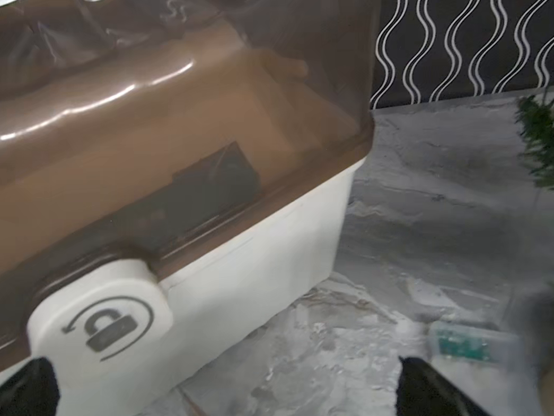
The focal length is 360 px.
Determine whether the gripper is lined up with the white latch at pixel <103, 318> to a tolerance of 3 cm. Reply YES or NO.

NO.

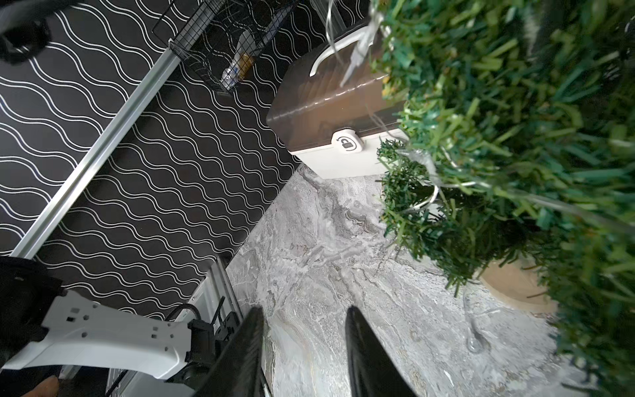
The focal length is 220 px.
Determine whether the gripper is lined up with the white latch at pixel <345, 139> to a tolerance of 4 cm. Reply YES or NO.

NO.

